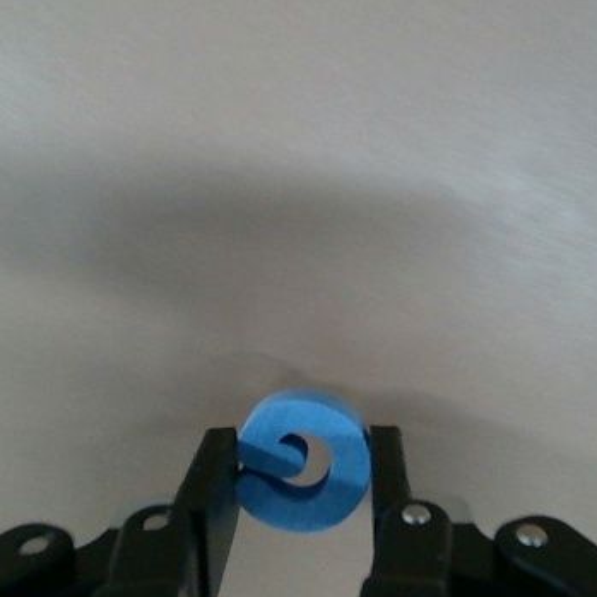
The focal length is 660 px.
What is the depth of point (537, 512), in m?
0.18
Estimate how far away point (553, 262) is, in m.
0.18
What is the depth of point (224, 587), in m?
0.19
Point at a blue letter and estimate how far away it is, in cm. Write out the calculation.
Position in the image: (301, 462)
Edge pixels: (304, 390), (304, 532)
Span in pixels = 532 - 390 = 142 px
Actual span ≈ 3.2 cm
Distance from the camera = focal length × actual span / span in pixels = 660 × 3.2 / 142 = 14.9 cm
